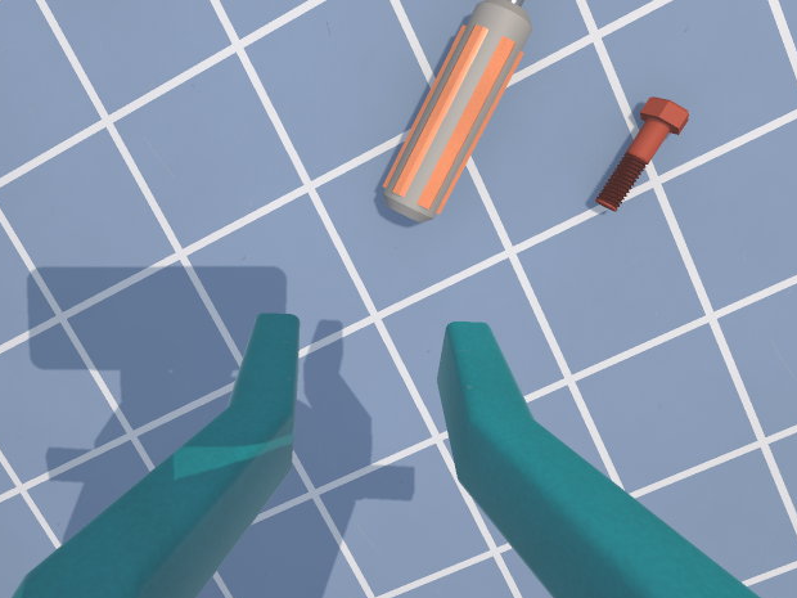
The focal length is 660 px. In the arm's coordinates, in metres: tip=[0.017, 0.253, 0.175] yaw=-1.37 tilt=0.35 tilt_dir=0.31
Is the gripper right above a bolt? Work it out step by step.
Bolt: pixel (643, 148)
Going straight down, the gripper lands at: (359, 259)
Offset right in the image: about 0.086 m
Offset up in the image: about 0.041 m
Image right, in the arm's axes = (cos(yaw), sin(yaw)) = (cos(-1.37), sin(-1.37)) = (0.199, -0.980)
Image up, in the arm's axes = (-sin(yaw), cos(yaw)) = (0.980, 0.199)
Move = offset right * image right + offset up * image up = 0.086 * (0.199, -0.980) + 0.041 * (0.980, 0.199) = (0.057, -0.076) m
Target = tip + move = (0.017, 0.253) + (0.057, -0.076) = (0.074, 0.177) m
Distance to move = sqrt(0.057^2 + (-0.076)^2) = 0.095 m
Lined up (within 0.02 m)? 0.095 >= 0.02, so no
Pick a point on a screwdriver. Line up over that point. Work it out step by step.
Screwdriver: pixel (458, 108)
Going straight down, the gripper lands at: (359, 259)
Offset right in the image: about 0.026 m
Offset up in the image: about 0.050 m
Image right, in the arm's axes = (cos(yaw), sin(yaw)) = (cos(-1.37), sin(-1.37)) = (0.199, -0.980)
Image up, in the arm's axes = (-sin(yaw), cos(yaw)) = (0.980, 0.199)
Move = offset right * image right + offset up * image up = 0.026 * (0.199, -0.980) + 0.050 * (0.980, 0.199) = (0.054, -0.016) m
Target = tip + move = (0.017, 0.253) + (0.054, -0.016) = (0.071, 0.237) m
Distance to move = sqrt(0.054^2 + (-0.016)^2) = 0.056 m
Lined up before moving (within 0.02 m)? 0.056 >= 0.02, so no
